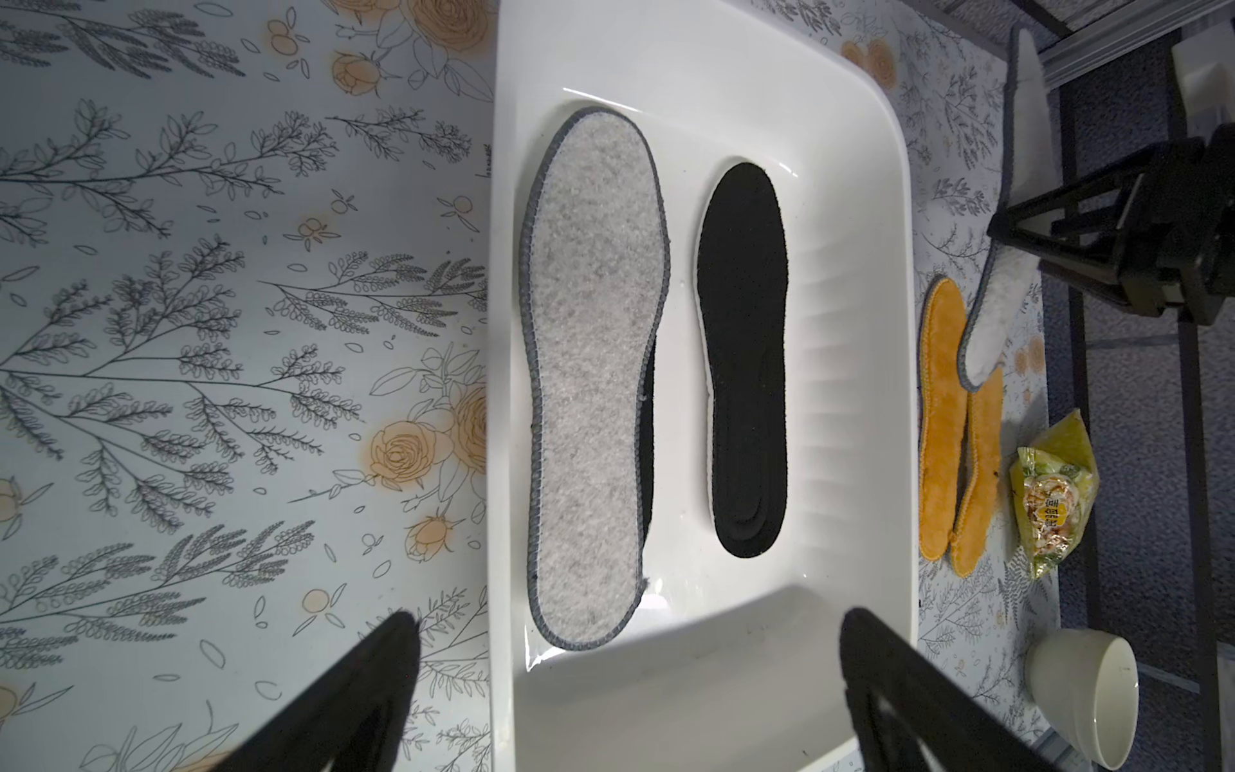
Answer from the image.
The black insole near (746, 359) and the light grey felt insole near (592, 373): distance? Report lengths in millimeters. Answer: 111
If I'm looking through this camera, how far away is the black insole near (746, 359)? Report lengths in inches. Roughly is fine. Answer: 11
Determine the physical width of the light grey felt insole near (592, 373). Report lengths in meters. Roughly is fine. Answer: 0.07
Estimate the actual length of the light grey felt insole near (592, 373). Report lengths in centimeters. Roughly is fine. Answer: 26
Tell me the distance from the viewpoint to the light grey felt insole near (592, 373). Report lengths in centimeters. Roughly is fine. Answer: 22
